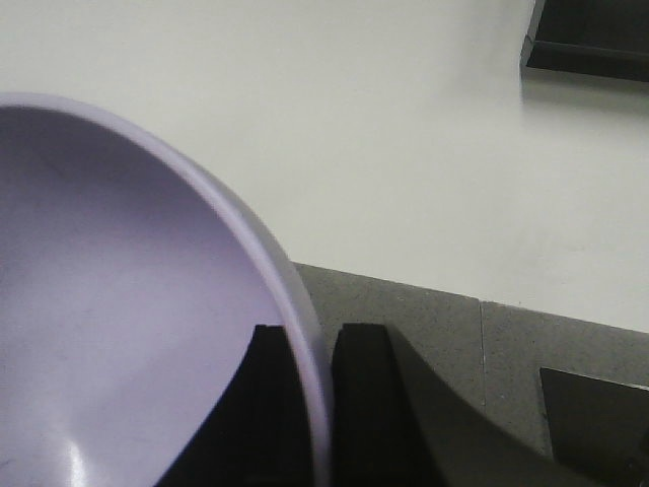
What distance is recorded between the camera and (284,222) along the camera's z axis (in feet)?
2.243

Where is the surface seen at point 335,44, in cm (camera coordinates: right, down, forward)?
(1.2, -20.4, 55.2)

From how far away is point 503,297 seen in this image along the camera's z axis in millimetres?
660

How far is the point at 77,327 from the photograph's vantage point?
0.157 m

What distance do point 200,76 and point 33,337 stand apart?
50.4cm

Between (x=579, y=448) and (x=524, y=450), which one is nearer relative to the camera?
(x=524, y=450)

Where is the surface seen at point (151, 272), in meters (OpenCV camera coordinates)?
(-0.051, 0.013, 0.148)

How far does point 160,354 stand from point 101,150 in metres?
0.066

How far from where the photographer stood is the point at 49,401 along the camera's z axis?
15.8 centimetres

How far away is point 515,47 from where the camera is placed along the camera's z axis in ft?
1.679

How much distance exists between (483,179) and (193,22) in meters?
0.380

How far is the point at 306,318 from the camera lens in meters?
0.094

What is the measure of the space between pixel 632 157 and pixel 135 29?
0.576m

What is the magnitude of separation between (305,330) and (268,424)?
0.72 inches

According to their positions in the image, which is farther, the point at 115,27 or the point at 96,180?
the point at 115,27

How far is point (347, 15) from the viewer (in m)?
0.535

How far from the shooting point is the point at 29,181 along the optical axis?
0.436 feet

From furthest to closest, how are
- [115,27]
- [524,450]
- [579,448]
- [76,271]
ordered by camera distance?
1. [115,27]
2. [579,448]
3. [76,271]
4. [524,450]

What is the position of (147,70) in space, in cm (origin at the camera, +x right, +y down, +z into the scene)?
(-21.7, -19.6, 62.0)

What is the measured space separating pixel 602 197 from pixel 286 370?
0.573m

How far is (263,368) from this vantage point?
0.305ft

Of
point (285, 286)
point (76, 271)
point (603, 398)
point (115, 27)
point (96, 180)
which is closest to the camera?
point (285, 286)

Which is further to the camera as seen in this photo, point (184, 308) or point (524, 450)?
point (184, 308)
